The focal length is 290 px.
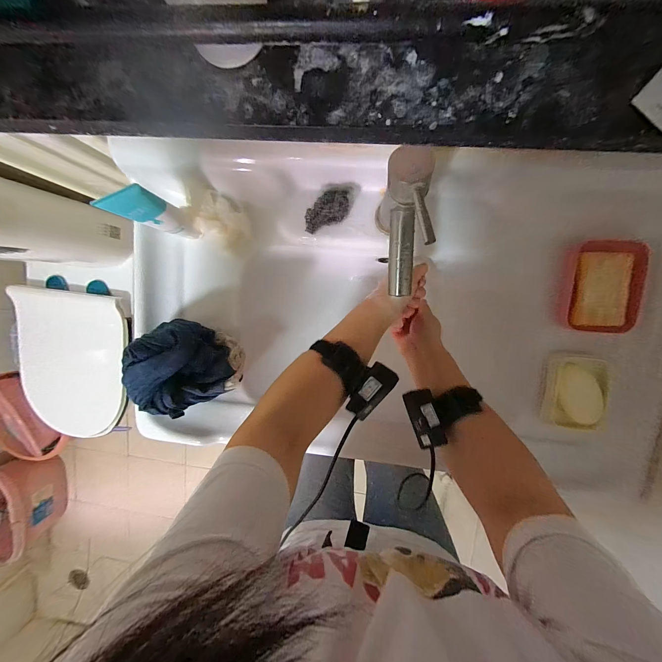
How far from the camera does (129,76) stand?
0.166 meters

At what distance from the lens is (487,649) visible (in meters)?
0.184

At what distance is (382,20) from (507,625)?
385 mm

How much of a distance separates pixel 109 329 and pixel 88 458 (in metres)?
0.732

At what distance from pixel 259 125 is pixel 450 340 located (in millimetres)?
522

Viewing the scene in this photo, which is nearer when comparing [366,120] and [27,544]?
[366,120]

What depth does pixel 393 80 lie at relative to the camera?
15.0 centimetres

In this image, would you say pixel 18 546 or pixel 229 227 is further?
pixel 18 546

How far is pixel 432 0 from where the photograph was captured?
0.471 ft

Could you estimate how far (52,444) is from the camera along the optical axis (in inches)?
51.31

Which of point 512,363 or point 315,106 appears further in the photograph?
point 512,363

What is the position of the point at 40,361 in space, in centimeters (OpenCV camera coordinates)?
(-101.0, 10.6, 99.2)

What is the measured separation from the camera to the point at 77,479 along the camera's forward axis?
1.481 m

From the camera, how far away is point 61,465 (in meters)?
1.415

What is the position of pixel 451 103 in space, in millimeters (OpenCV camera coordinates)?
(62, -118, 148)

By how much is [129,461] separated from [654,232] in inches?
79.98

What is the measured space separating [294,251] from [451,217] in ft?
0.888

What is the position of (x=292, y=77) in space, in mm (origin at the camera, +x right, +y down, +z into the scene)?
(-21, -138, 155)

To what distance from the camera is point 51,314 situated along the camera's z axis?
0.976m

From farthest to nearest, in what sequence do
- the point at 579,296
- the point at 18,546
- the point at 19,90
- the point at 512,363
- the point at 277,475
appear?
the point at 18,546 > the point at 512,363 > the point at 579,296 > the point at 277,475 > the point at 19,90

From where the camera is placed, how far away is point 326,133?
15.8 centimetres

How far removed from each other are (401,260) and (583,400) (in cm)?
36.4

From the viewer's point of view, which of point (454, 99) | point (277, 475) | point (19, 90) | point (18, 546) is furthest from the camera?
point (18, 546)
